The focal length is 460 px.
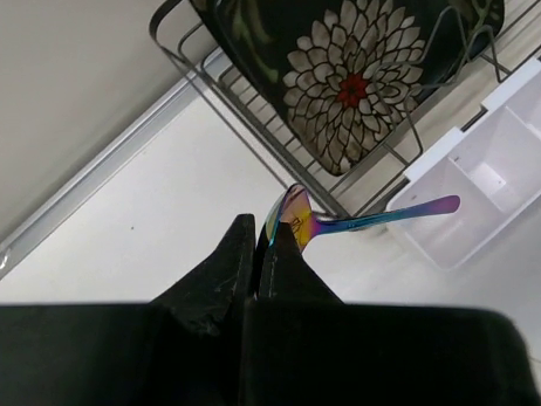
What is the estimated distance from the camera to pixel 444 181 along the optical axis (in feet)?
0.875

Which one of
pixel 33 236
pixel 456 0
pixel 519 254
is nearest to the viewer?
pixel 456 0

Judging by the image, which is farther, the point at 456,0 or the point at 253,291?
the point at 456,0

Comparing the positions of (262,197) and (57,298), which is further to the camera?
(57,298)

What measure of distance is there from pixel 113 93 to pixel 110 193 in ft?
0.362

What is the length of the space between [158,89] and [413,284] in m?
0.355

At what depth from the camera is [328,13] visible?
0.939 feet

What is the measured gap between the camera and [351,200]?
38.7cm

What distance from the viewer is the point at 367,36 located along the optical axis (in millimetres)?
317

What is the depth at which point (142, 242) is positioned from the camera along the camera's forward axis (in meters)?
0.482

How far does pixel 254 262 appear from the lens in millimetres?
107

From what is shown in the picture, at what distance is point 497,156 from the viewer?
10.33 inches

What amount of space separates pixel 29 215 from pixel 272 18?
0.425 m

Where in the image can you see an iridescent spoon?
(378, 219)

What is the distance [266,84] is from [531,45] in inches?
9.93

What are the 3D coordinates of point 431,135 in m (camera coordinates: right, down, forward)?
(0.138, -0.058, 0.387)

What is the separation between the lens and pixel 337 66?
0.318 metres

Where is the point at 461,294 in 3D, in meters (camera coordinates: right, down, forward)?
(0.154, 0.073, 0.369)
